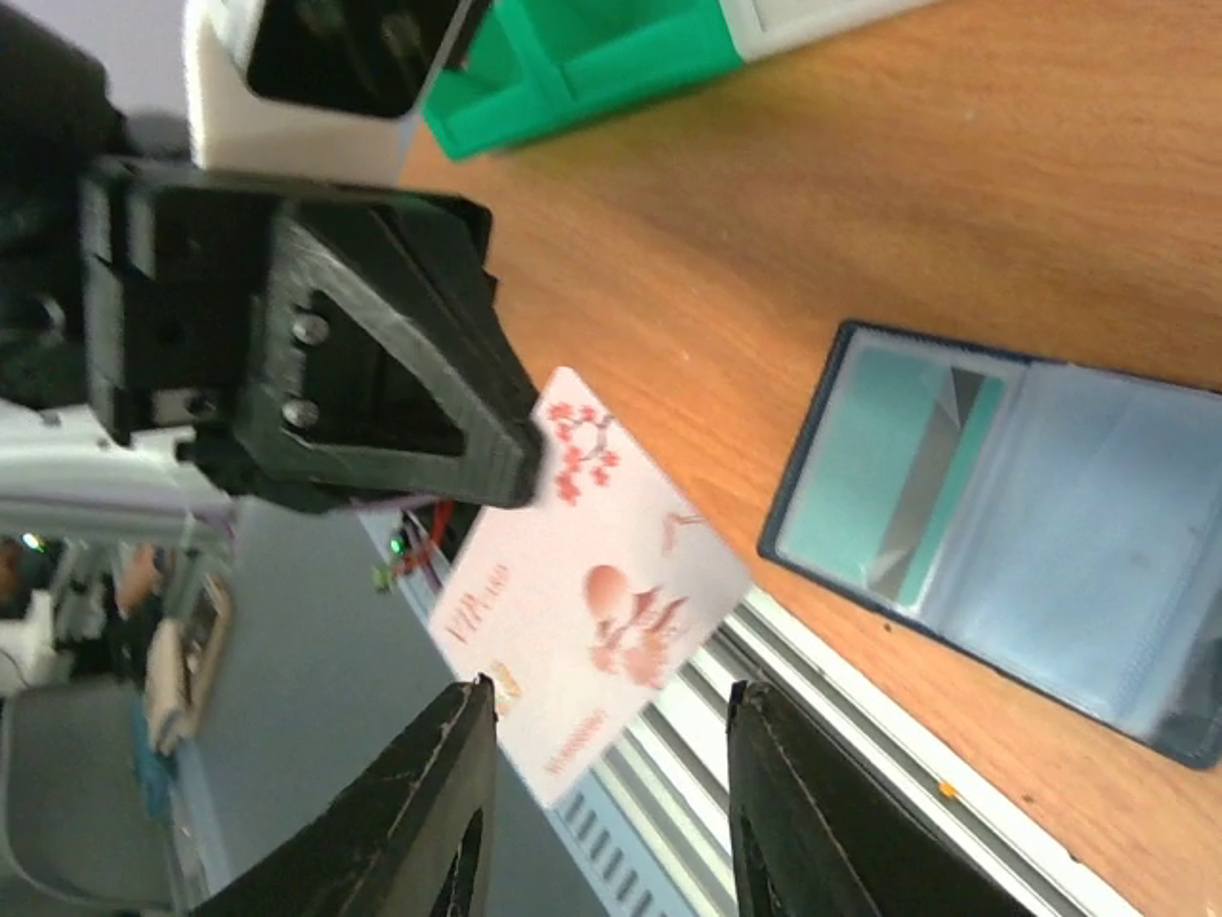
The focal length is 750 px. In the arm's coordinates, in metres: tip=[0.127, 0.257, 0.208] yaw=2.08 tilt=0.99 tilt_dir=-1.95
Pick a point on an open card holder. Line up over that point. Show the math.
Open card holder: at (1070, 554)
Spot straight below the gripper: (1041, 679)
Offset right in the picture ~ 0.012 m
Offset up in the picture ~ 0.037 m
Picture right, in the arm's axes = (cos(yaw), sin(yaw)) = (cos(2.08), sin(2.08)) = (-0.487, 0.873)
Picture up, in the arm's axes = (-sin(yaw), cos(yaw)) = (-0.873, -0.487)
Move = offset right * picture right + offset up * picture up = 0.012 * (-0.487, 0.873) + 0.037 * (-0.873, -0.487) = (-0.038, -0.008) m
Target = tip + move = (0.127, 0.257) + (-0.038, -0.008) = (0.089, 0.249) m
Distance to move = sqrt((-0.038)**2 + (-0.008)**2) = 0.039 m
Lined up before the move (within 0.02 m)? 0.039 >= 0.02, so no
